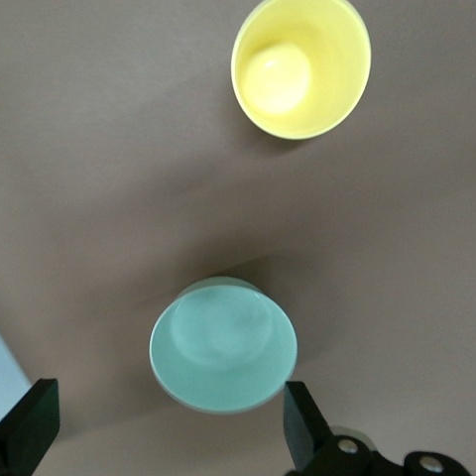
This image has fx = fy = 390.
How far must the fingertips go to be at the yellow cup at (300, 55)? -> 244 millimeters
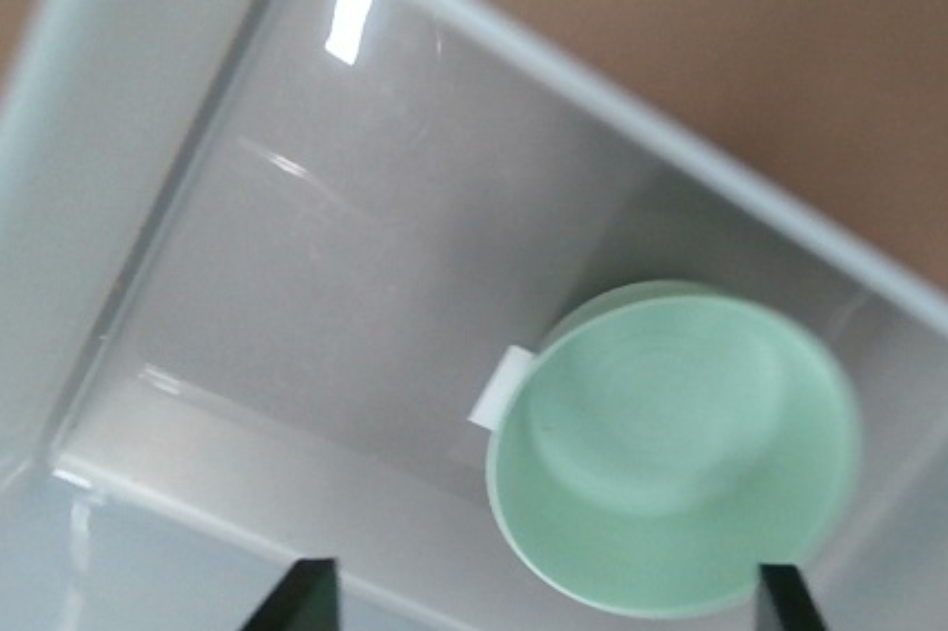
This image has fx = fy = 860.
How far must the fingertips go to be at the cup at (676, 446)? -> 166 millimeters
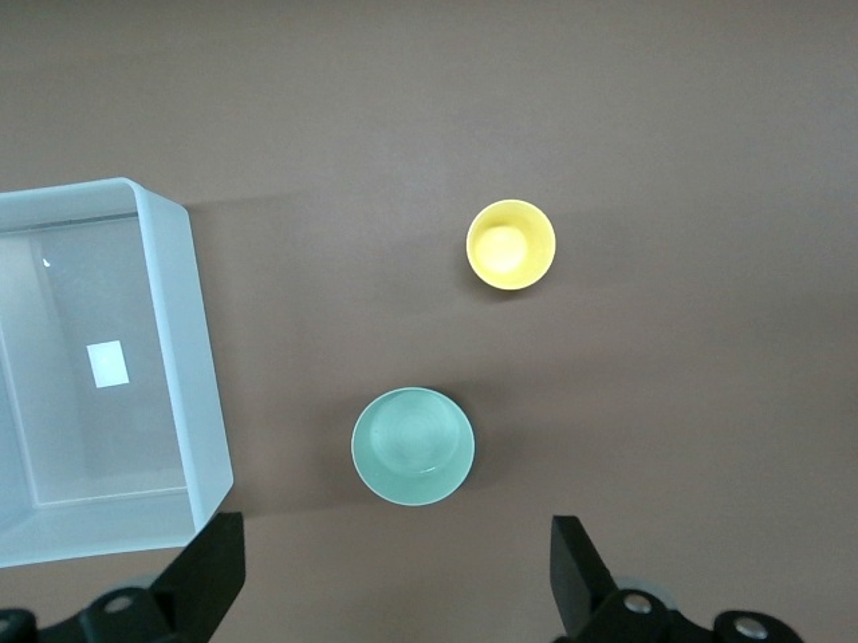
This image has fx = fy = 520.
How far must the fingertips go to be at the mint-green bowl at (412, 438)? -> 394 millimeters
